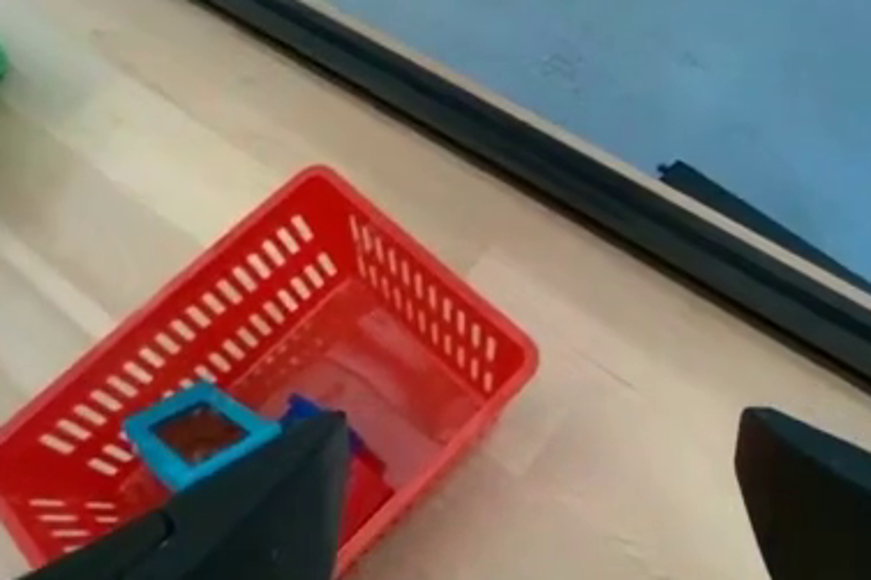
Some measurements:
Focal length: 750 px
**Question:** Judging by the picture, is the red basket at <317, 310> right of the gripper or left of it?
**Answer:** Left.

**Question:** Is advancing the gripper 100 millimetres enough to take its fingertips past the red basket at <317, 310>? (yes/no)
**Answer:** No.

